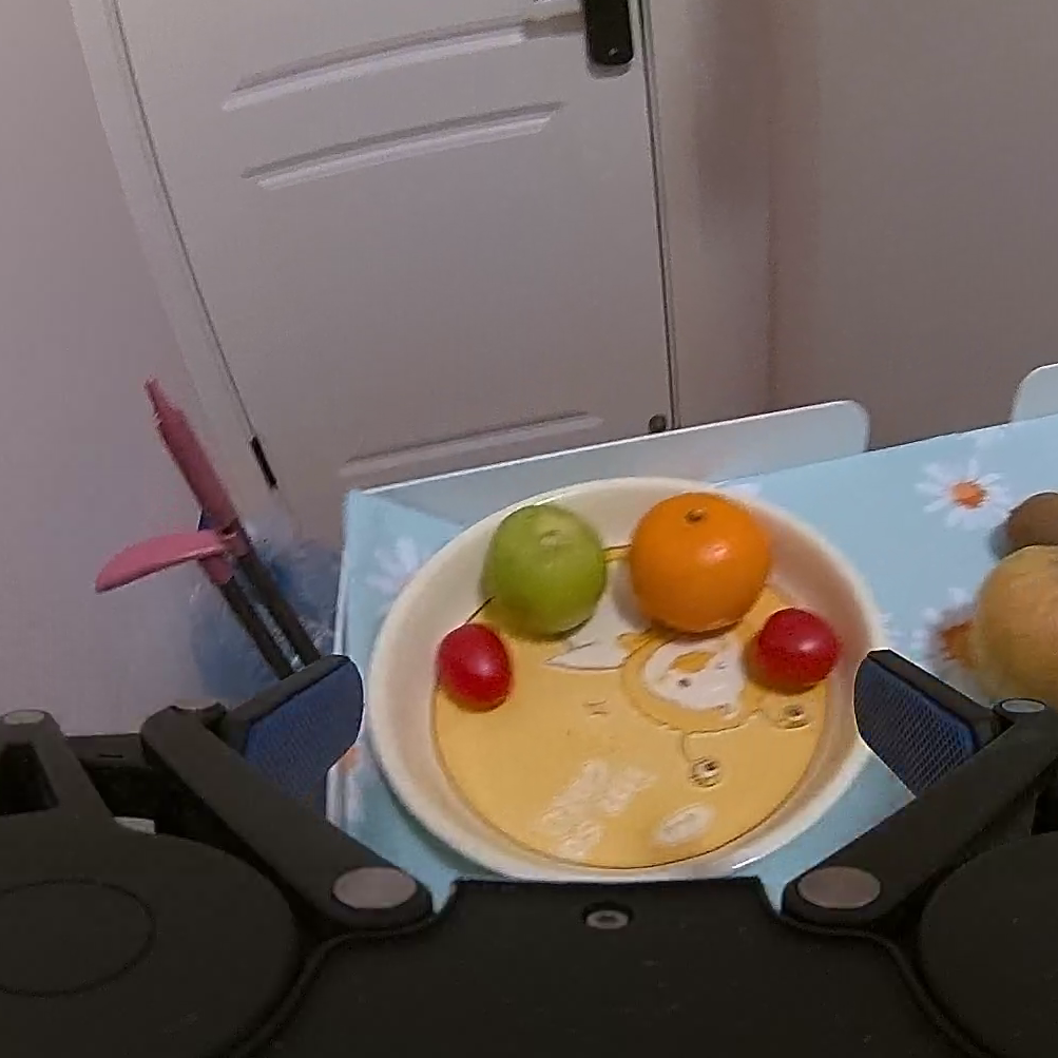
**Question:** If we want the green fruit at <544, 569> and the large brownish apple at <1054, 630> less likely to touch, which way should the green fruit at <544, 569> be nudged sideways in the picture, left or right?
A) left B) right
**Answer:** A

**Question:** In image terms, which way, left or right, should the gripper shift to go from the large brownish apple at <1054, 630> over to the green fruit at <544, 569>?
A) left B) right
**Answer:** A

**Question:** Looking at this photo directly, which side of the picture is the bowl at <808, 569> on, right or left?
A) left B) right
**Answer:** B

